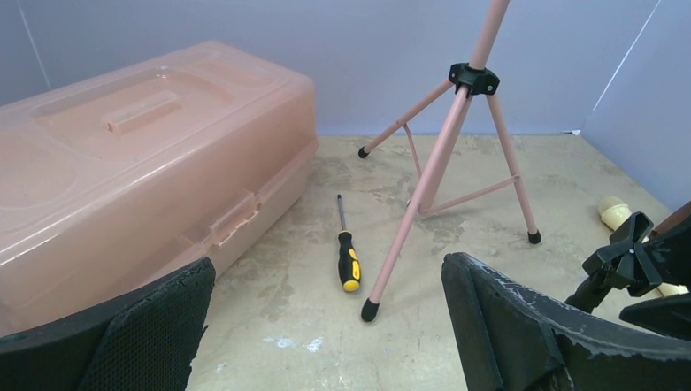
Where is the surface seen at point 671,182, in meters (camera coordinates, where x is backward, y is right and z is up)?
(-0.802, 0.711, 0.028)

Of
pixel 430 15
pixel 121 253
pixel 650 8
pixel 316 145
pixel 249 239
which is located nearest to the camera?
pixel 121 253

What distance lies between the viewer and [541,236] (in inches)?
24.73

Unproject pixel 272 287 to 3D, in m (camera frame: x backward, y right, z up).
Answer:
(-0.503, -0.095, -0.122)

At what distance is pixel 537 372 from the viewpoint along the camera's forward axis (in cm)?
7.8

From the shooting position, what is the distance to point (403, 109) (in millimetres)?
846

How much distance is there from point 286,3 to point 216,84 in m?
0.287

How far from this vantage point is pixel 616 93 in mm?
921

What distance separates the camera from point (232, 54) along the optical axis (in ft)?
1.741

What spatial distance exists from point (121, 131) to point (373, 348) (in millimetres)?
361

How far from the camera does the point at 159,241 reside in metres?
0.370

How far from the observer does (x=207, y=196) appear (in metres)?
0.406

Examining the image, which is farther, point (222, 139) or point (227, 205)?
point (227, 205)

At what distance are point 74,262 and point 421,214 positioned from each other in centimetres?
48.4

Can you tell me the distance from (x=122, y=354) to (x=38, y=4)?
28.22 inches

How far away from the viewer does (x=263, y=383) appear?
411mm

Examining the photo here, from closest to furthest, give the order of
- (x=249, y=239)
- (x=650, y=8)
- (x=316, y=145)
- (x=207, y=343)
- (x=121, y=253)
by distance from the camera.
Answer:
(x=121, y=253) → (x=207, y=343) → (x=249, y=239) → (x=316, y=145) → (x=650, y=8)

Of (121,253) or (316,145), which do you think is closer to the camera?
(121,253)

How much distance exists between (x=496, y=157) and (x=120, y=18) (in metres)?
0.756

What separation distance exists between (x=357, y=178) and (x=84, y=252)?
0.473 m

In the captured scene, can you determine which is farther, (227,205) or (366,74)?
(366,74)

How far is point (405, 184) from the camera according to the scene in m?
0.711

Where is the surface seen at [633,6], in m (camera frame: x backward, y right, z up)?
(-0.817, 0.635, 0.417)
